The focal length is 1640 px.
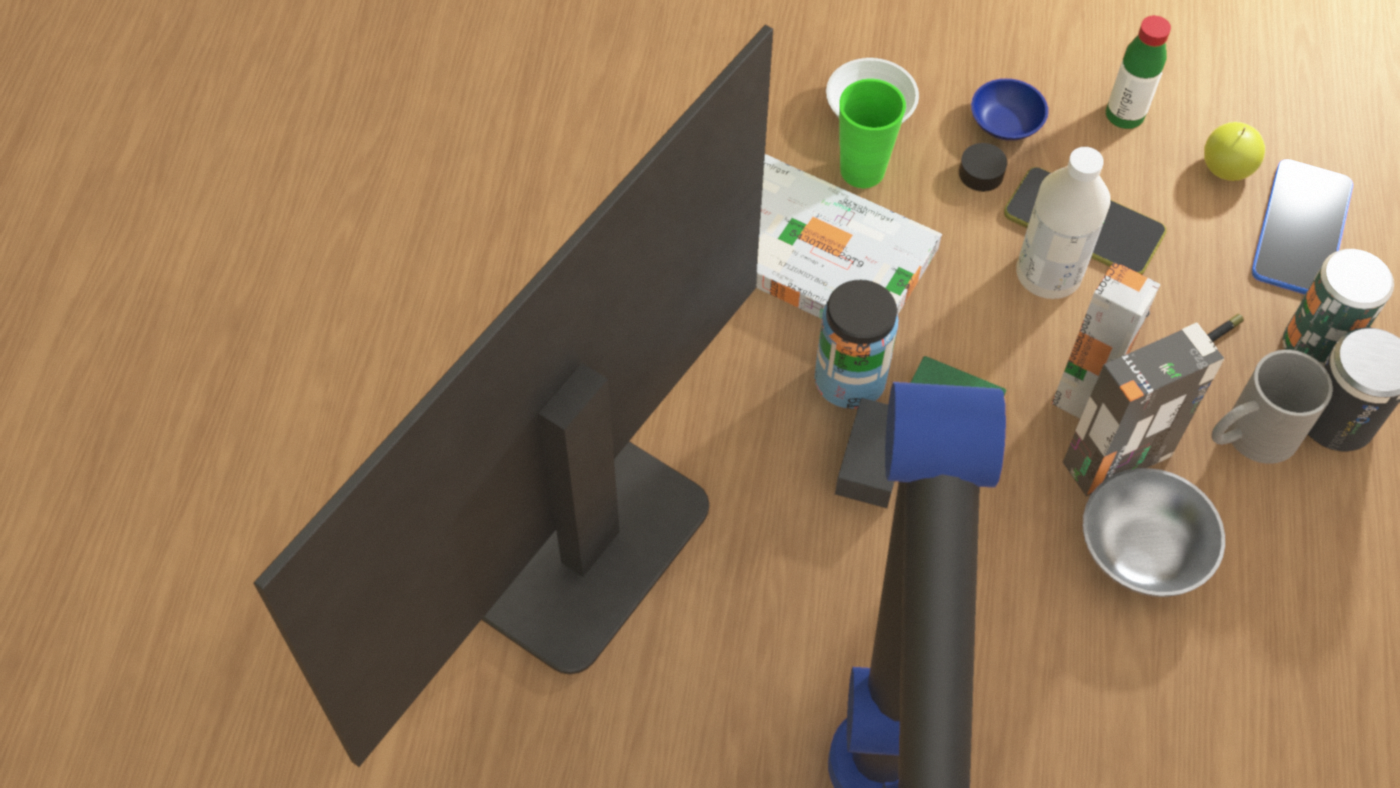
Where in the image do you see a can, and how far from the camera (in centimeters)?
[1359, 389], 146.4 centimeters

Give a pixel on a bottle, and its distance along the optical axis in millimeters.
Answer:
[1139,74], 1680 millimeters

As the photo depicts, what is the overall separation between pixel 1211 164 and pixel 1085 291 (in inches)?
7.96

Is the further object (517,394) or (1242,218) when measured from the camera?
(1242,218)

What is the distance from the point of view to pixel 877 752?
1264mm

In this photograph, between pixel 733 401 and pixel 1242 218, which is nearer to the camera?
pixel 733 401

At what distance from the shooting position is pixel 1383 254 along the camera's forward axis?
1671mm

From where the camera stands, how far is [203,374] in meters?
1.586

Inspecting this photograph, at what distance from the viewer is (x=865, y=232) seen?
1.646m

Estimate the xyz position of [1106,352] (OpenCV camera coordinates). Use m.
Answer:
(0.364, -0.037, 1.467)

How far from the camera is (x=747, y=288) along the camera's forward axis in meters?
1.532

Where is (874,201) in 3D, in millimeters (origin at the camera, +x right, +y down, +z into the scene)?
(181, -200, 1700)

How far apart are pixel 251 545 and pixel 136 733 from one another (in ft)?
0.631

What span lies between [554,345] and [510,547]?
0.725ft

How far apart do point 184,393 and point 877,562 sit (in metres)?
0.680

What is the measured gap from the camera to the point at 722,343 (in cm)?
161.0

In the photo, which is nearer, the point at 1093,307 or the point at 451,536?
the point at 451,536

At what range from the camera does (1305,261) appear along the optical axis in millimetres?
1656

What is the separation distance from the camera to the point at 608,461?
4.472 ft
